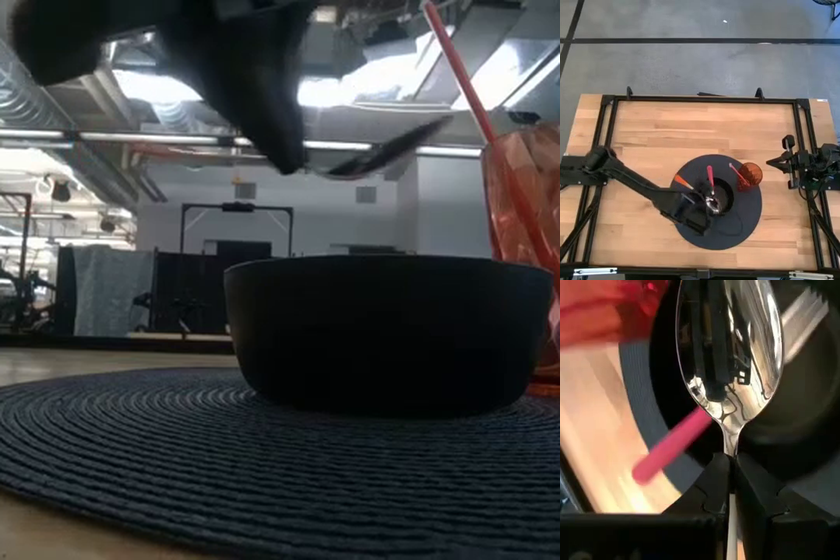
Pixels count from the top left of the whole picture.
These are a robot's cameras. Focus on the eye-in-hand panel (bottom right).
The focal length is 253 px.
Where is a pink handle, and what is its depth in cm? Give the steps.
Location: (670, 447)
Endpoints: (663, 438), (679, 455)
Size in pixels = √((679 − 663)² + (455 − 438)²) = 23 px
Actual size ≈ 1.9 cm
Depth = focal length × actual size / size in pixels = 253 × 1.9 / 23 = 20.9 cm
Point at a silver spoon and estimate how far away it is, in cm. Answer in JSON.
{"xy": [729, 342], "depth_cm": 10.5}
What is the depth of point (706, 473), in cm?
8.3
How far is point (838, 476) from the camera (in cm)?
19.6
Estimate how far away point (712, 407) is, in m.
0.113
